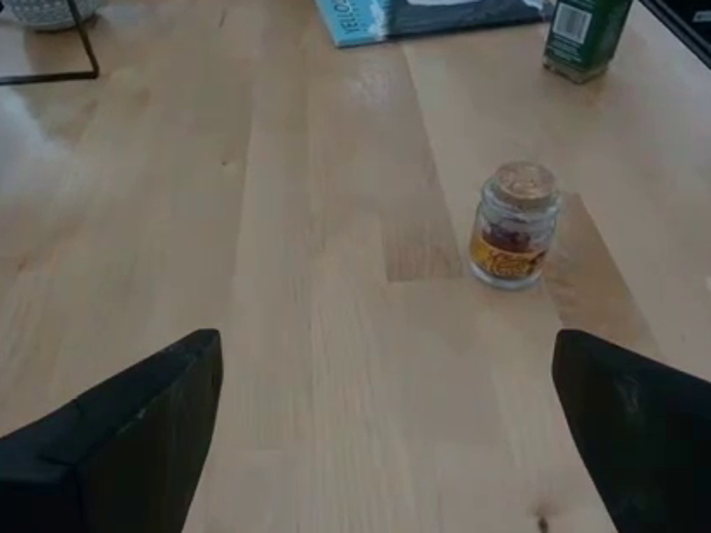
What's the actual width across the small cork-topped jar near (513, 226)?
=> 38 millimetres.
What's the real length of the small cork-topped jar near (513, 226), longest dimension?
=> 65 millimetres.
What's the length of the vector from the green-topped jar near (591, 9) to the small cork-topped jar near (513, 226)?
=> 243 millimetres.
